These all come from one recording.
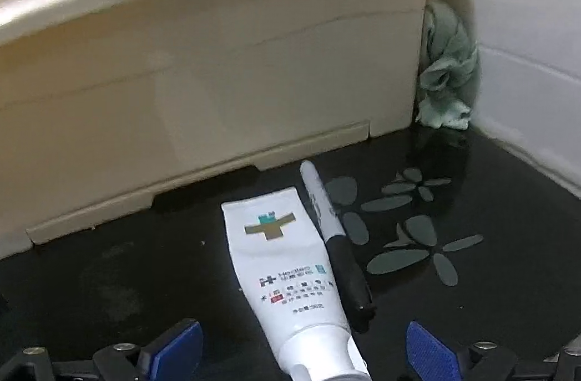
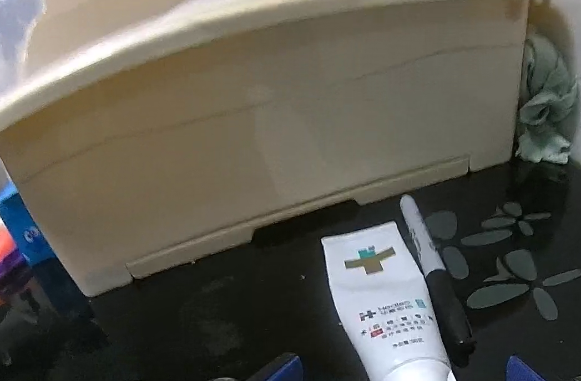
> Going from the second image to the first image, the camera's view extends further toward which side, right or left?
right
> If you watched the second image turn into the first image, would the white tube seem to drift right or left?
left
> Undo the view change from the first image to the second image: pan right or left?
right
